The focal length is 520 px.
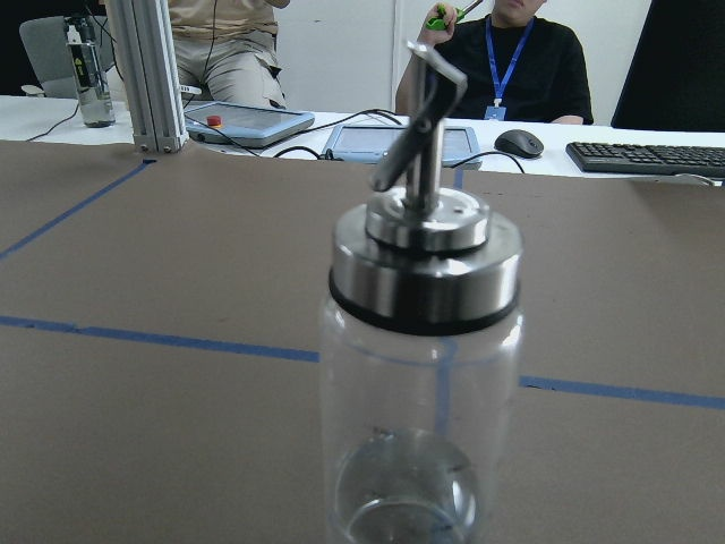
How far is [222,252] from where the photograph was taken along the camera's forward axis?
477 millimetres

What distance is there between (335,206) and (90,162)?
0.354 m

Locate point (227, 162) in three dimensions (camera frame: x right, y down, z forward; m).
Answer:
(-0.180, -0.142, 0.692)

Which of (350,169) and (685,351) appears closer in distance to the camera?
(685,351)

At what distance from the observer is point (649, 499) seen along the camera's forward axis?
259 millimetres

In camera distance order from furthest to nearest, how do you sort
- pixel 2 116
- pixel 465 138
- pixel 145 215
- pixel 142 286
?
pixel 2 116 → pixel 465 138 → pixel 145 215 → pixel 142 286

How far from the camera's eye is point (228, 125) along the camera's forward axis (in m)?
1.124

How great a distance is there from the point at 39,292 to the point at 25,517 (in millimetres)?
219

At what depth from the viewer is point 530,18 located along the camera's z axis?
1.562 m

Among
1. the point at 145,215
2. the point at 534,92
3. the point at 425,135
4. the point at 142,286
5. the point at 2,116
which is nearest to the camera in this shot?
the point at 425,135

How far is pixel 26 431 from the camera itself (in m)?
0.290

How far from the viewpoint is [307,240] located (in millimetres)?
500

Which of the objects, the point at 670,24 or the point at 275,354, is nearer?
the point at 275,354

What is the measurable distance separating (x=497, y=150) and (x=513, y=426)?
2.925 feet

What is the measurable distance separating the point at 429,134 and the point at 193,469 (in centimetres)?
22.4

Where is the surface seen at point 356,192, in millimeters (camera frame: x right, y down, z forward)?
(-9, -91, 612)

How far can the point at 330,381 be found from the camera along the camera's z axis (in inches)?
5.76

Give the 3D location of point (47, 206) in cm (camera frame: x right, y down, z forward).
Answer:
(-33.9, -6.8, 55.9)

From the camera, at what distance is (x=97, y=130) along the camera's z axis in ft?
3.935

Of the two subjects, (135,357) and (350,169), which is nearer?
(135,357)

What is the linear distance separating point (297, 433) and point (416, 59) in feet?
0.743

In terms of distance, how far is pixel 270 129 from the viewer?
109.5 centimetres

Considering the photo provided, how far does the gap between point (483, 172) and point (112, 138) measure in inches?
34.11
